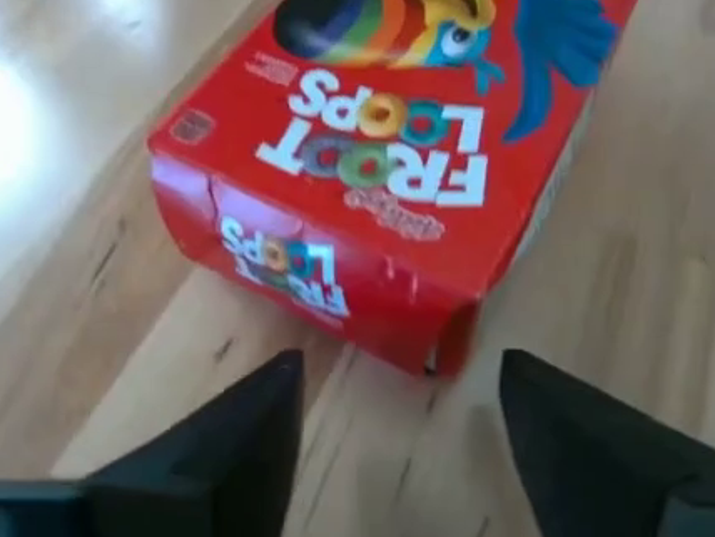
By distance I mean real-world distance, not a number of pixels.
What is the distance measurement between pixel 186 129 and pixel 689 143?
0.14 m

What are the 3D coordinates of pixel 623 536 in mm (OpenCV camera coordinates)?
(33, 33, 65)

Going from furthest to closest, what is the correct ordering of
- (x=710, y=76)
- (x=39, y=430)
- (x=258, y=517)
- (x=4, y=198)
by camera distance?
(x=710, y=76) → (x=4, y=198) → (x=39, y=430) → (x=258, y=517)

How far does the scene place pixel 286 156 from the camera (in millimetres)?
99

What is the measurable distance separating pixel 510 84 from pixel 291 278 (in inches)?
2.28

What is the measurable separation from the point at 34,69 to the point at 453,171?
15.2 cm

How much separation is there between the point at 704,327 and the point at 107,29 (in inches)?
7.94

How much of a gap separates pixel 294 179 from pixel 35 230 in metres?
0.09

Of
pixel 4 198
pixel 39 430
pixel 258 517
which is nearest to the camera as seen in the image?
pixel 258 517

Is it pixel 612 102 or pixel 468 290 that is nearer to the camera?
pixel 468 290

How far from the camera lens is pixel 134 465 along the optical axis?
60 millimetres

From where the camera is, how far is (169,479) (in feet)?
0.18

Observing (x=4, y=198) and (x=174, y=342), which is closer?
(x=174, y=342)

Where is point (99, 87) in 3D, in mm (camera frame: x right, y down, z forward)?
(-81, -57, 171)

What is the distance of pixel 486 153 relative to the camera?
0.326ft

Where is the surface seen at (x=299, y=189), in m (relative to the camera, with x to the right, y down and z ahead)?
(-0.010, -0.014, 0.096)

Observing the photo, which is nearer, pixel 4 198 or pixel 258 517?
pixel 258 517

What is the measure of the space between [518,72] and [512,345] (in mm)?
59

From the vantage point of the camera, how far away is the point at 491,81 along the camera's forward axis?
0.11m

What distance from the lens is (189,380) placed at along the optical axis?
122 millimetres

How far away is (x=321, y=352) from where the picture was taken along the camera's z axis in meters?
0.12

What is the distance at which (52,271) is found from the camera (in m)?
0.14

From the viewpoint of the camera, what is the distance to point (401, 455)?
0.371 feet
